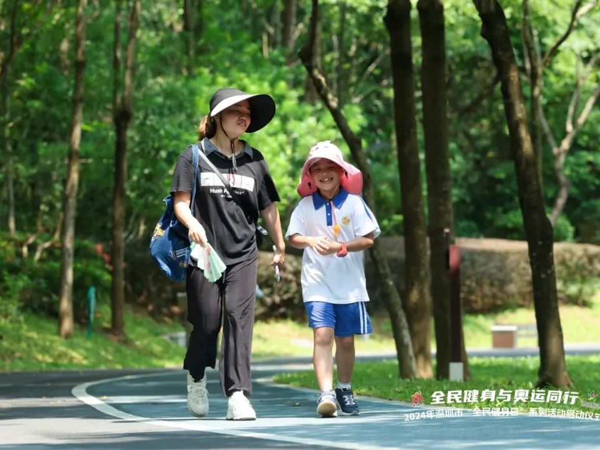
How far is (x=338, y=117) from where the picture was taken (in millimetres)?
19892

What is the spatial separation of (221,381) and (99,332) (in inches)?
923

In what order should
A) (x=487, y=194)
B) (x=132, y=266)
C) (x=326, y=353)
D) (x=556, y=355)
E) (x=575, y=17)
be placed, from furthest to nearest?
(x=487, y=194), (x=132, y=266), (x=575, y=17), (x=556, y=355), (x=326, y=353)

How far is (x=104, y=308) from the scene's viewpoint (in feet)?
120

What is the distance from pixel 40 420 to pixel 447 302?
8.46 metres

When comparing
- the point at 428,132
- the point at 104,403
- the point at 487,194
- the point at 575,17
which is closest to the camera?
the point at 104,403

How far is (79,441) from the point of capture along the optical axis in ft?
28.1

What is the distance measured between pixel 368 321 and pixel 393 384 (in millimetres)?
4402

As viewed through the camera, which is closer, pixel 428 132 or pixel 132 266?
pixel 428 132

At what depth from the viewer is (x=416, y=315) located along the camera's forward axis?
18676 mm

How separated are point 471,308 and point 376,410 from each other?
34495 mm

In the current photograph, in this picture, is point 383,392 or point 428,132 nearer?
point 383,392

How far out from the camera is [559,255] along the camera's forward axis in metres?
46.1

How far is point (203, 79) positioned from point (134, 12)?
3.26 meters

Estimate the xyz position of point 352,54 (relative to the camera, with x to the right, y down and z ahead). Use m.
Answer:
(1.78, -5.77, 48.60)

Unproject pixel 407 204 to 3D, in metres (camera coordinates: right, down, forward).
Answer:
(1.38, -0.26, 18.41)

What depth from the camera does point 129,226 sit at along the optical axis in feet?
130

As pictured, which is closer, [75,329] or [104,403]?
[104,403]

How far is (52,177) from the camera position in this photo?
36329mm

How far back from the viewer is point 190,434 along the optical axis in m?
8.91

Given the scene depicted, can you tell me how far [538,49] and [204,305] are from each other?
28860 millimetres

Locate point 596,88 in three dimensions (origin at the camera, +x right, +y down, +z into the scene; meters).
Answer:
(8.94, -4.11, 43.21)

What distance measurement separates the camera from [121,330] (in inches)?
1314
